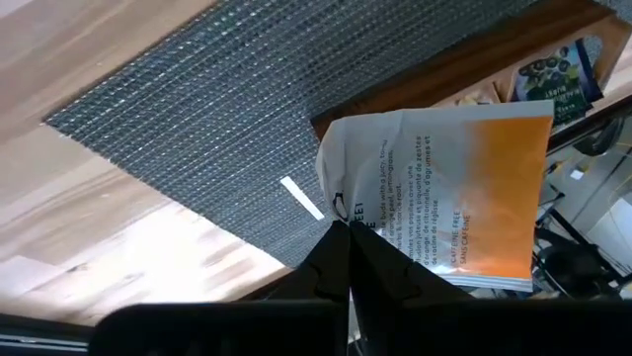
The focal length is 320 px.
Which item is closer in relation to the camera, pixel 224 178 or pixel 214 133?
pixel 214 133

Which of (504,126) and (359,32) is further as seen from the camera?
(359,32)

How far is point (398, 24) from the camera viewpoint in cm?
23.5

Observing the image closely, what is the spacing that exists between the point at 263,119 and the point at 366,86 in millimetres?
90

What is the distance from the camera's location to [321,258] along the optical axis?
76 millimetres

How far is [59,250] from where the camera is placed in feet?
0.919

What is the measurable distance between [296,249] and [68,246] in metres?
0.253

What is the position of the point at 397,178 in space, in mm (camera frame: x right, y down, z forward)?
(25, 0, 103)

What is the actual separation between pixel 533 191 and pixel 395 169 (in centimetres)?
4.4

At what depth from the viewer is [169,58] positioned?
19.3 centimetres

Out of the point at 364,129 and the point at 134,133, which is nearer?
the point at 364,129

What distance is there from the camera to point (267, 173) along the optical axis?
0.998 ft

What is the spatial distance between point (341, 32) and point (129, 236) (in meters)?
0.261

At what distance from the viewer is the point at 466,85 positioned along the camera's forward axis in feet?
0.819

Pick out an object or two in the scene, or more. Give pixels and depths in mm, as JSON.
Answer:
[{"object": "orange-and-white tea sachet", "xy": [454, 193], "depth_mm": 103}]

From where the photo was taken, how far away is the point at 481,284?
11.2 centimetres

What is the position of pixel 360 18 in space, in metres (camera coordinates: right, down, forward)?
(0.028, -0.110, 0.221)

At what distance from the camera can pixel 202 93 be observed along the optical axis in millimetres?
219
